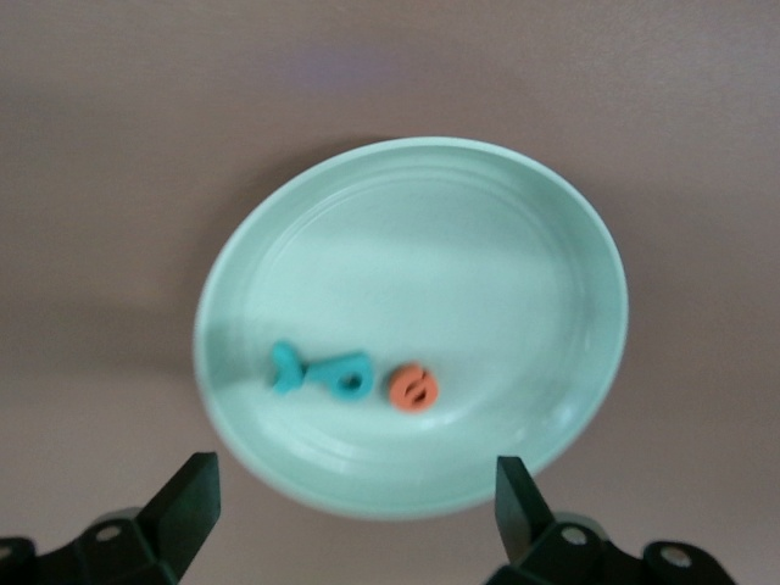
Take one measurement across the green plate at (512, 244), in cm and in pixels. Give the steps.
Physical size: about 19.8 cm
Edge pixels: (220, 434), (601, 221)
Size in the image = sqrt((601 - 220)^2 + (434 - 221)^2) = 436 px
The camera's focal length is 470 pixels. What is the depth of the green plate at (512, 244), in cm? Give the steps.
Distance from the camera = focal length * physical size / size in the image = 470 * 19.8 / 436 = 21.3 cm
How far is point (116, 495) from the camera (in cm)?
26.6
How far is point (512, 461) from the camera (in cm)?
13.9
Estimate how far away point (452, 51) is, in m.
0.190
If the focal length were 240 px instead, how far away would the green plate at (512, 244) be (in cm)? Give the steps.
Distance from the camera = focal length * physical size / size in the image = 240 * 19.8 / 436 = 10.9 cm
